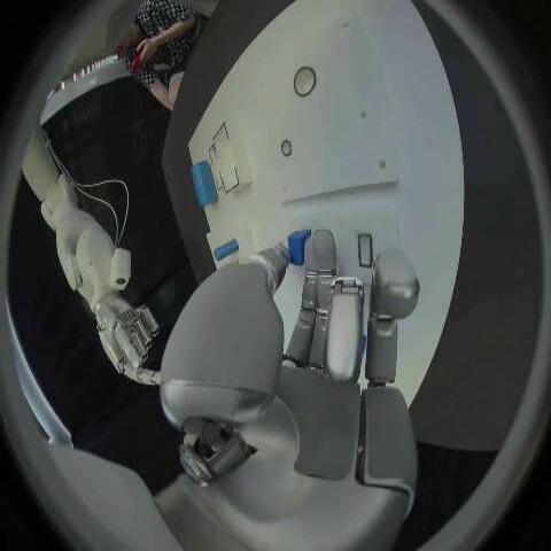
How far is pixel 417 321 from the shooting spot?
0.107 metres

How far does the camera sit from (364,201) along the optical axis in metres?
0.108

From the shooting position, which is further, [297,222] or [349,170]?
[297,222]

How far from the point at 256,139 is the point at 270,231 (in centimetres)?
8.9

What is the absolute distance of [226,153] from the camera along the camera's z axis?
0.546 ft

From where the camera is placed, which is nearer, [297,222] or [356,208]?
[356,208]

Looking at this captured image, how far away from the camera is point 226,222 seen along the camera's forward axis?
0.819 feet

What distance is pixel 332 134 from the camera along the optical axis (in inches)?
3.90

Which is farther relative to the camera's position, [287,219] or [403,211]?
[287,219]

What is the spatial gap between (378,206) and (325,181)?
1.79 inches

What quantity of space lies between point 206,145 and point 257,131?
12.8cm

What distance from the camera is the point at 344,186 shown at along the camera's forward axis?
0.359 feet

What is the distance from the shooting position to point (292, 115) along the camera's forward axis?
0.369ft

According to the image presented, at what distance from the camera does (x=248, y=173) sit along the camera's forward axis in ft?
0.579

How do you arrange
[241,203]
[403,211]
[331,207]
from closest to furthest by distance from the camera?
1. [403,211]
2. [331,207]
3. [241,203]

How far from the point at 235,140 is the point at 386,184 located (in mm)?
164

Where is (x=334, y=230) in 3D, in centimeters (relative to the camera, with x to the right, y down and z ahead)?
(5.1, -3.3, 13.3)

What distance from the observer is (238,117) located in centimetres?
15.2

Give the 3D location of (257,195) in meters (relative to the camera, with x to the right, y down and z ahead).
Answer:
(-0.025, -0.079, 0.184)

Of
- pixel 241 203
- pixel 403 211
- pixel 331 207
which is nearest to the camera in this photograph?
pixel 403 211

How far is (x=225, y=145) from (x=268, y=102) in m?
0.069

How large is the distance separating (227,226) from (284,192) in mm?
135

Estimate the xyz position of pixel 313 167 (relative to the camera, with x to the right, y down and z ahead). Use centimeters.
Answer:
(3.1, -7.4, 12.0)
